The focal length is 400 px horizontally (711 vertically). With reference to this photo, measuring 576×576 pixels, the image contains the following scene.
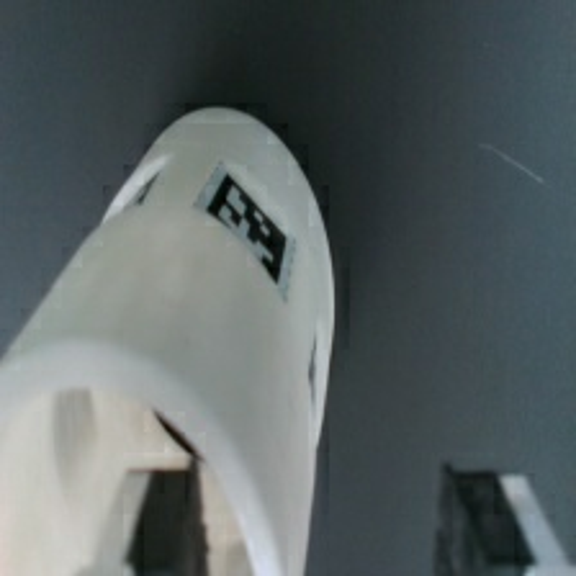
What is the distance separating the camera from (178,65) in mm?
150

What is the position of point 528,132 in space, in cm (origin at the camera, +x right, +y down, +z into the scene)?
(8.6, -3.1, 14.9)

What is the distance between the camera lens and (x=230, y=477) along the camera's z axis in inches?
2.51

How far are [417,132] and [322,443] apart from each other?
8.0 cm

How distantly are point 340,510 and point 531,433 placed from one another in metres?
0.08

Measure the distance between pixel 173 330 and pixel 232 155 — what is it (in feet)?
0.20

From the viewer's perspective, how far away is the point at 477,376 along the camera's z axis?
16.4cm

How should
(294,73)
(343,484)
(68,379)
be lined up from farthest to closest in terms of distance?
(343,484)
(294,73)
(68,379)

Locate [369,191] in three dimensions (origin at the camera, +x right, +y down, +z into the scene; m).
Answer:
(0.029, -0.020, 0.155)

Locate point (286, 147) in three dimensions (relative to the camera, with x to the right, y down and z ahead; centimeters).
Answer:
(-0.2, -2.9, 15.2)

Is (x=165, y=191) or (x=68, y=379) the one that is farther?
(x=165, y=191)

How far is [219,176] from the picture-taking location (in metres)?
0.11

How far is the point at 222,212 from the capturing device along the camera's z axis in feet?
0.33

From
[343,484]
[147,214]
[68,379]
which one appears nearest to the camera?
[68,379]

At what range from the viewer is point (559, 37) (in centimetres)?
14.4

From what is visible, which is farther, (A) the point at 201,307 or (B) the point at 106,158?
(B) the point at 106,158

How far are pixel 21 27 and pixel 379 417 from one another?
0.530 feet

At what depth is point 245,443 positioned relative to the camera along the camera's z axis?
0.07m

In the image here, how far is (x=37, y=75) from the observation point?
153 millimetres

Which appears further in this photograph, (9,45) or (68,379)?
(9,45)

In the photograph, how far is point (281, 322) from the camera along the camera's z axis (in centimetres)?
9.2

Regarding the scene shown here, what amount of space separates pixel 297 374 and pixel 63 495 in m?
0.07

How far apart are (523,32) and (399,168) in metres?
0.05
